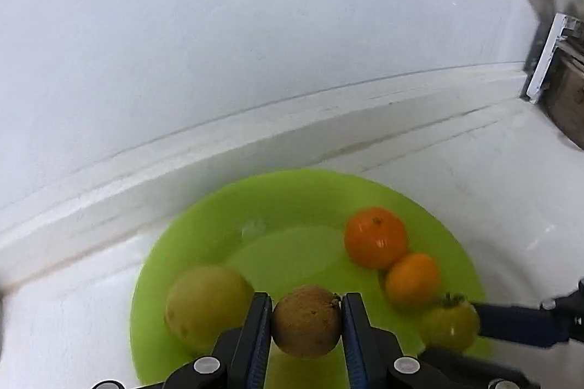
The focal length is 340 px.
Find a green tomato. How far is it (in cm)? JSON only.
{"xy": [451, 325], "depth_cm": 14.1}
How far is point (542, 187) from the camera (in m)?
0.31
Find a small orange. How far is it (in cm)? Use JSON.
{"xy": [375, 237], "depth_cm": 20.3}
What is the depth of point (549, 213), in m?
0.28
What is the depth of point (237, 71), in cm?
21.4
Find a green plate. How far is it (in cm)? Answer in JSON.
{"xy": [275, 227], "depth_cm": 23.9}
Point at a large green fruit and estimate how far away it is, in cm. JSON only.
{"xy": [210, 298], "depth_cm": 15.6}
